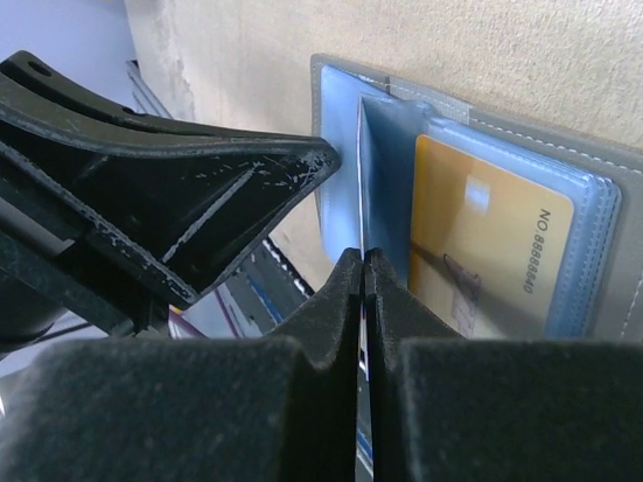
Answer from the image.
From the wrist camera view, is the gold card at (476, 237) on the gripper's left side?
No.
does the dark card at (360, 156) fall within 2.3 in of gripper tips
Yes.
